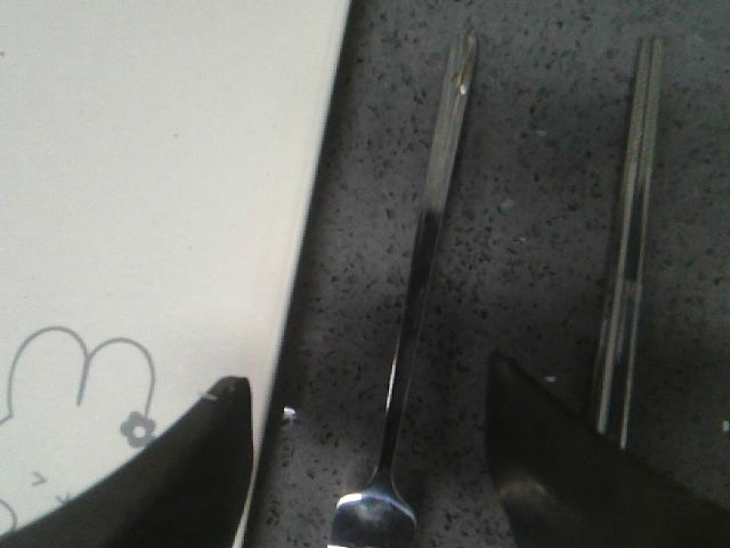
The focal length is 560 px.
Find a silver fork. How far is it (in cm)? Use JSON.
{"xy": [373, 518], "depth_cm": 17.4}
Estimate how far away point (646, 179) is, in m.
0.171
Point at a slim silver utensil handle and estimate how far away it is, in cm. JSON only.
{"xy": [460, 65], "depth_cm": 17.8}
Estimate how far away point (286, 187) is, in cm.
17.8
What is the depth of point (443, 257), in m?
0.176
